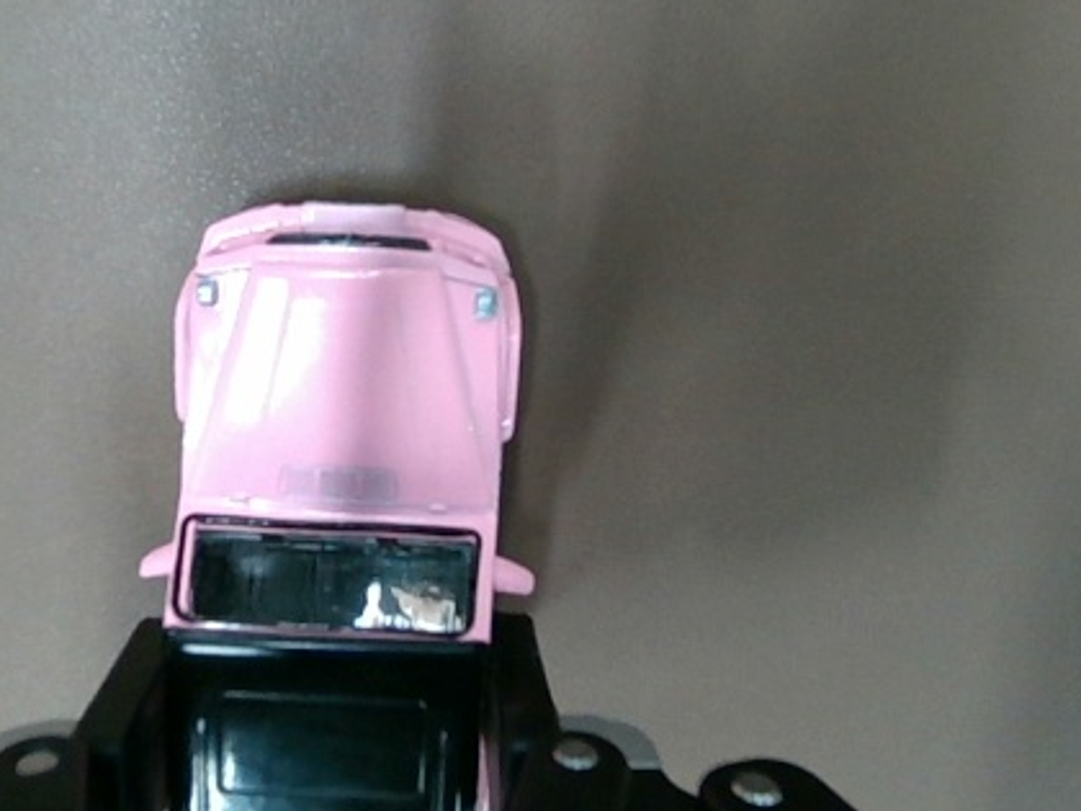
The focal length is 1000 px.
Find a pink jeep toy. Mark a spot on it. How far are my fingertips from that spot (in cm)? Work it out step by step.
Where the fingertips would meet: pixel (331, 666), depth ~ 16.4 cm
Pink jeep toy: pixel (348, 335), depth ~ 14.0 cm
Forward = object depth - fingertip depth = 14.0 - 16.4 = -2.4 cm
Right of the fingertips ~ 0.4 cm
Down from the fingertips ~ -5.6 cm
Total distance = sqrt(forward**2 + right**2 + down**2) = sqrt((-2.4)**2 + 0.4**2 + (-5.6)**2) = 6.1 cm
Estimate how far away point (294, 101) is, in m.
0.158
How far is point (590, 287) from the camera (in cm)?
16.5
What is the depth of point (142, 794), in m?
0.133
